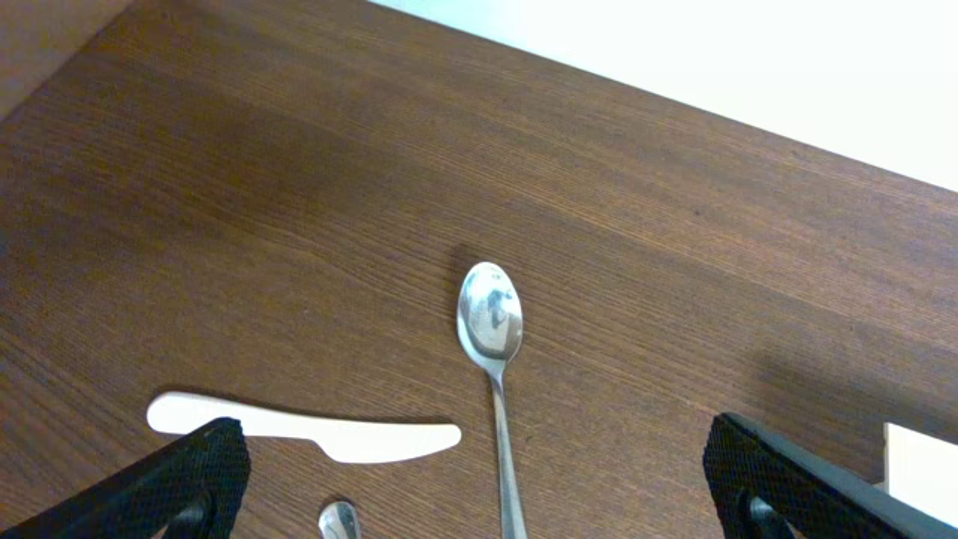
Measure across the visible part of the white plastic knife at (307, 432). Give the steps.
True size ≈ 17.0 cm
Endpoints: (147, 413), (442, 449)
Size in pixels = √((442 − 147)² + (449 − 413)²) = 297 px
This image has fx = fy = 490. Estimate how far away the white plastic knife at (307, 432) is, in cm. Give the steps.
Distance = focal length × true size / size in pixels = 490 × 17.0 / 297 = 28.0 cm
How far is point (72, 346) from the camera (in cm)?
29.3
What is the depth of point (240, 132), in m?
0.372
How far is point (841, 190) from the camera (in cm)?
37.6
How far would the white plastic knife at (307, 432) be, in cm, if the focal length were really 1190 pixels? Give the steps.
Distance = focal length × true size / size in pixels = 1190 × 17.0 / 297 = 68.1 cm
